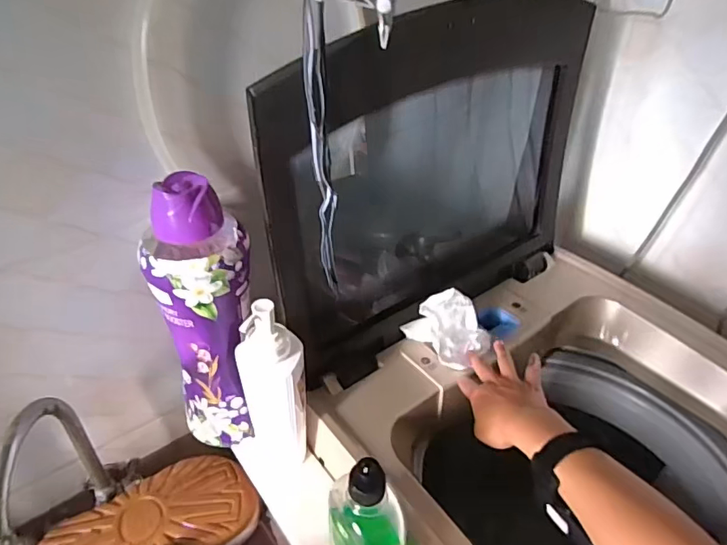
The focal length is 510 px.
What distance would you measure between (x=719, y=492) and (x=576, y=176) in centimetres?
53.6

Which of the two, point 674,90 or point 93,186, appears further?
point 674,90

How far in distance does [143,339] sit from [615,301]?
0.687 m

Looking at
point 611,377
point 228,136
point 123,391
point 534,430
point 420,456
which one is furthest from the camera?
point 611,377

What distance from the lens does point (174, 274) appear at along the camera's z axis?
18.49 inches

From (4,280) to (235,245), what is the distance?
0.228 meters

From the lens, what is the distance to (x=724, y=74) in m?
0.715

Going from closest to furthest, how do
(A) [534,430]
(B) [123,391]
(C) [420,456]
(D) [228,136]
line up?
1. (A) [534,430]
2. (D) [228,136]
3. (B) [123,391]
4. (C) [420,456]

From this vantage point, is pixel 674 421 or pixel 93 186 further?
pixel 674 421

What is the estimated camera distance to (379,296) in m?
0.774

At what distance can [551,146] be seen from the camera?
2.632ft

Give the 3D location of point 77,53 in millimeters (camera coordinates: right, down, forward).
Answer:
(-291, -223, 493)

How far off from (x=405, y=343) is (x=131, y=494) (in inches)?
16.17

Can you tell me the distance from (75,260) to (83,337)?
10.0 cm

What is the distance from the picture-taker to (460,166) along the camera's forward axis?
0.873 metres

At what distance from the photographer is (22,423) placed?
46.1cm

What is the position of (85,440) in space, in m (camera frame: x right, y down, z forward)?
(-0.330, 0.200, 0.576)

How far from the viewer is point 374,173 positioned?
71.2 centimetres

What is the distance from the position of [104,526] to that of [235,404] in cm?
22.1

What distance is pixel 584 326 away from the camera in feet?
2.695

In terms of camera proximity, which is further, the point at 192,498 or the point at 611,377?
the point at 611,377

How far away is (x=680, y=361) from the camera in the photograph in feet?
2.476

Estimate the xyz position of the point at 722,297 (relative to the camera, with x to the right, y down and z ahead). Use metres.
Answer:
(0.564, 0.040, 0.863)
